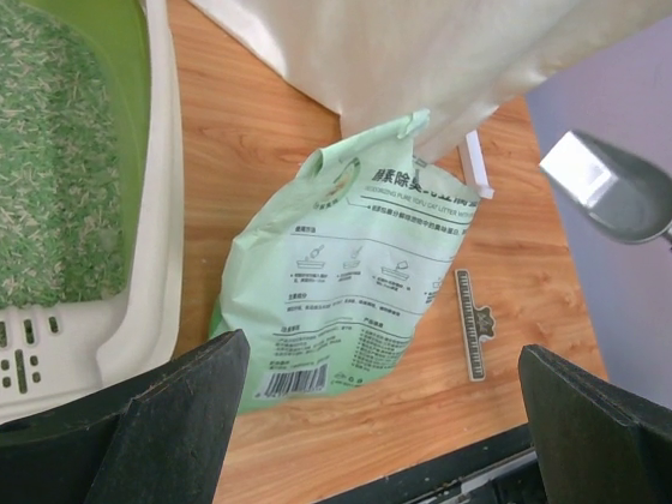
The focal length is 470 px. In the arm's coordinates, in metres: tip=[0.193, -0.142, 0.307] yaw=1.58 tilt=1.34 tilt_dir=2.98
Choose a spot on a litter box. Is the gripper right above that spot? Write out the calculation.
Litter box: at (58, 353)
Where the gripper would land: (163, 430)
Error right in the picture ≈ -0.085 m
Error up in the picture ≈ 0.029 m
Picture right, in the arm's axes = (cos(yaw), sin(yaw)) = (cos(1.58), sin(1.58)) = (-0.009, 1.000)
Picture up, in the arm's axes = (-sin(yaw), cos(yaw)) = (-1.000, -0.009)
Move = error right * picture right + error up * picture up = -0.085 * (-0.009, 1.000) + 0.029 * (-1.000, -0.009) = (-0.028, -0.085) m
Target = tip + move = (0.193, -0.142) + (-0.028, -0.085) = (0.165, -0.227) m
Distance to move = sqrt((-0.028)^2 + (-0.085)^2) = 0.089 m
Lined up (within 0.02 m)? 0.089 >= 0.02, so no
